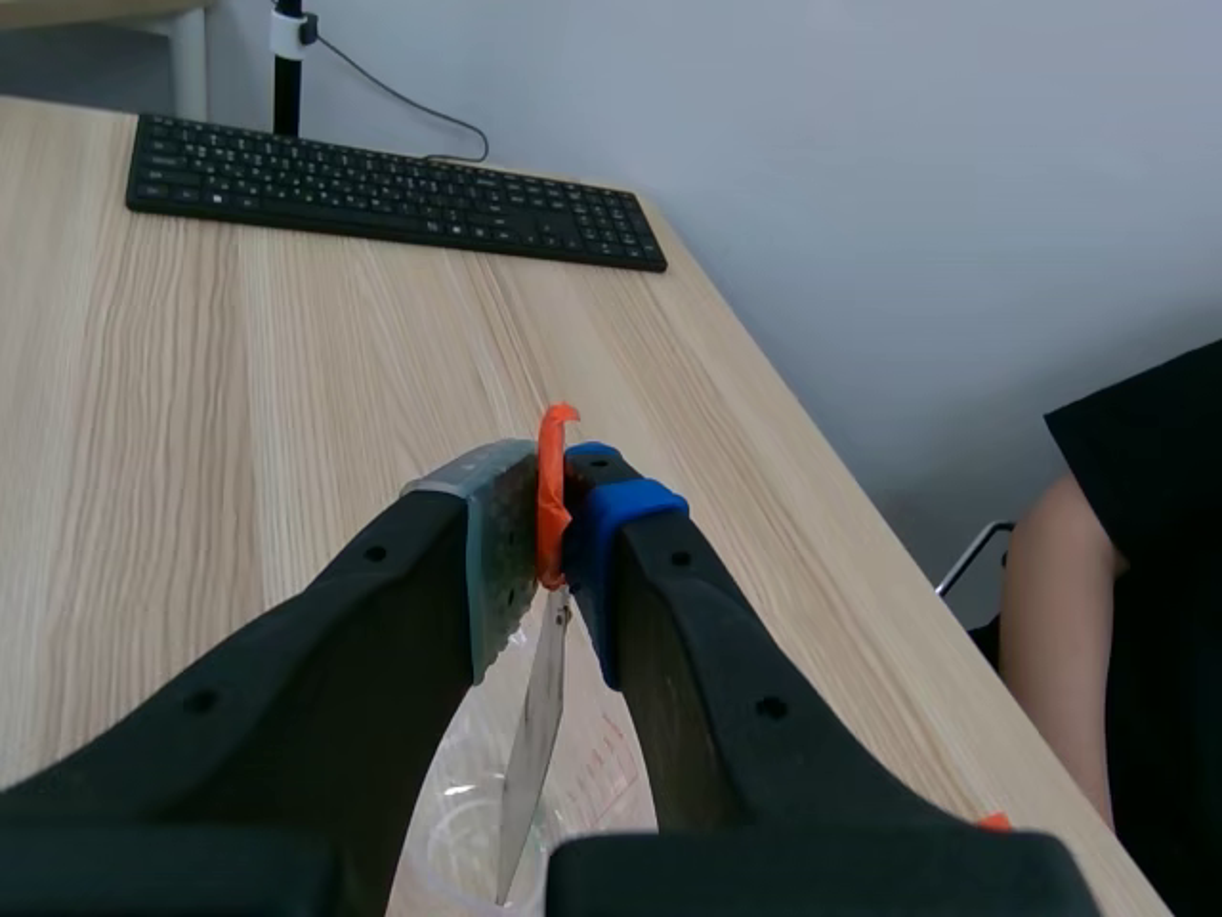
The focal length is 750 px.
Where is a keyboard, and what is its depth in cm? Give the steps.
Location: (384, 191)
Endpoints: (130, 161), (647, 226)
Span in pixels = sqrt((647 - 130)^2 + (226 - 161)^2) = 521 px
Real span: about 40.8 cm
Distance from the camera = focal length * real span / span in pixels = 750 * 40.8 / 521 = 58.7 cm
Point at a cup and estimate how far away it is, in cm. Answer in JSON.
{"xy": [461, 841], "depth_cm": 29.1}
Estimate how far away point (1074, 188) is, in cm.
64.3
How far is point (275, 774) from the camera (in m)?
0.064
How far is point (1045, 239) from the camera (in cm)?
67.3
